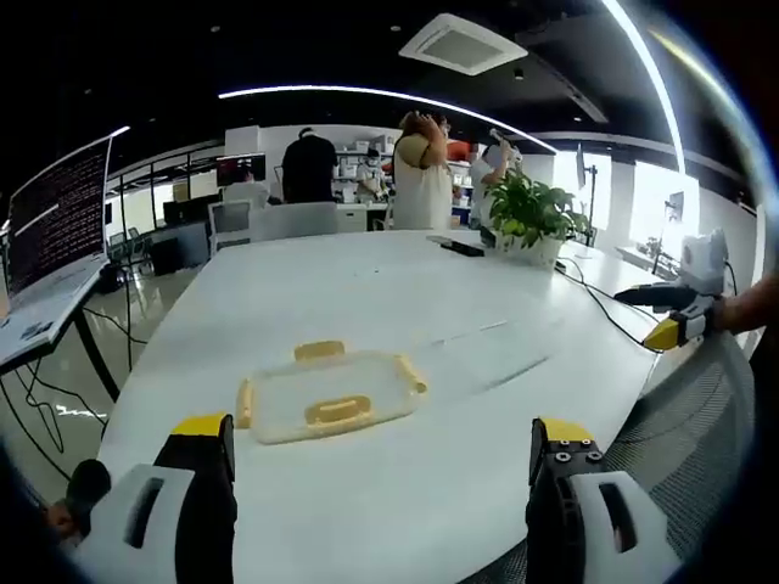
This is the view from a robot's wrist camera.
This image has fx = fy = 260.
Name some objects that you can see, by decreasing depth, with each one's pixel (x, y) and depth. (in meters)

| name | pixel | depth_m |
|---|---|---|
| gray office chair | [386, 224] | 3.129 |
| black computer monitor | [230, 170] | 2.536 |
| gray office chair | [317, 218] | 1.153 |
| black smartphone | [461, 248] | 0.867 |
| green potted plant | [531, 220] | 0.720 |
| clear plastic container | [320, 394] | 0.258 |

